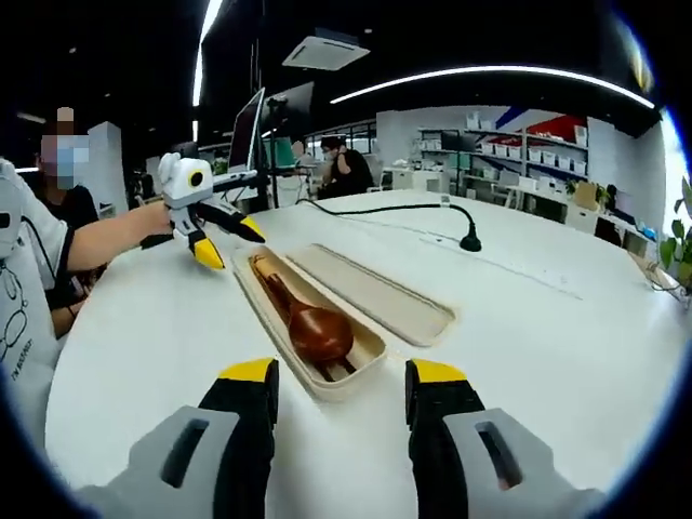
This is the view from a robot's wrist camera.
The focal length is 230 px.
**I'd like the distance from the camera to point <250, 274>.
1: 6 in
2: 10 in**
2

**Checking: how far is point <437, 136> from my camera right now?
1: 171 in
2: 115 in**
1

**Estimate depth: point <264, 173>.
1: 27 in
2: 68 in
3: 43 in
4: 17 in**
1

